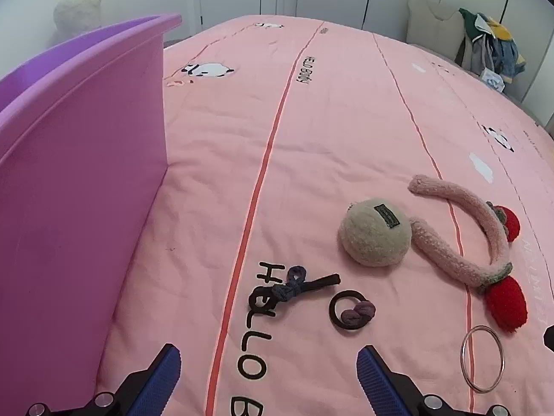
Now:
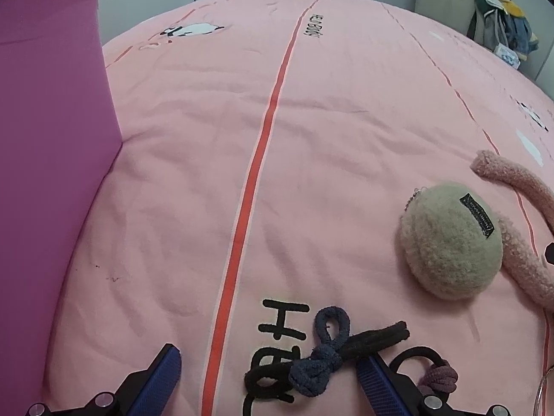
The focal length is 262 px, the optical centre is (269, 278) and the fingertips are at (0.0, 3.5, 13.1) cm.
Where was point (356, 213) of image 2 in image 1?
[315, 218]
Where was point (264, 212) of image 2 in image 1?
[261, 216]
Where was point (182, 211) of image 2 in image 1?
[214, 213]
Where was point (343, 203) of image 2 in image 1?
[307, 212]
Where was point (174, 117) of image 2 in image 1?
[204, 153]
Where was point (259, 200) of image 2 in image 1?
[258, 209]
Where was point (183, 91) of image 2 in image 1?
[207, 132]
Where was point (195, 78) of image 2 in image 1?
[215, 121]
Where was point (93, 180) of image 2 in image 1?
[151, 189]
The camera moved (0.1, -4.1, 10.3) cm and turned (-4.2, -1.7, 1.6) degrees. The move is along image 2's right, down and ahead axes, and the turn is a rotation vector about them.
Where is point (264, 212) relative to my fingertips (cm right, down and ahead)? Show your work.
In image 1: (261, 216)
Lens distortion: small
Without the rotation = (261, 216) rotated by (4.2, 1.7, -1.6) degrees = (267, 196)
Shift in y = 196 - 212 = -16 px
Pixels from centre = 196 - 278 = -82 px
Depth = (focal length · move down - pixels from centre · move ahead) / shift = (262 · (-4.1) - (-82) · 10.3) / (-16) = (-1074.2 - (-844.6)) / (-16) = -229.6 / (-16) = 14.3 cm
Right of the camera = (x - centre x) · depth / focal length = (264 - 269) · 14.3 / 262 = -0.3 cm
Down from the camera = (y - centre y) · depth / focal length = (212 - 278) · 14.3 / 262 = -3.6 cm
From the fingertips = (right, down, depth) - fingertips = (-0.3, -3.6, 14.3) - (0.0, 3.5, 13.1) = (-0.3, -7.1, 1.2) cm
Between the fingers? no
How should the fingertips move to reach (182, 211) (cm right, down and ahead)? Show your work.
In image 1: (214, 213)
Lens distortion: small
Without the rotation = (214, 213) rotated by (4.2, 1.7, -1.6) degrees = (219, 194)
Shift in x = 219 - 182 = 37 px
Pixels from centre = 219 - 269 = -50 px
Depth = (focal length · move right - pixels from centre · move ahead) / shift = (262 · 0.1 - (-50) · 10.3) / 37 = (26.2 - (-515)) / 37 = 541.2 / 37 = 14.6 cm
Right of the camera ≈ -5.2 cm
Down from the camera ≈ -4.0 cm
From the fingertips = (right, down, depth) - fingertips = (-5.2, -4.0, 14.6) - (0.0, 3.5, 13.1) = (-5.2, -7.5, 1.5) cm
Between the fingers? no
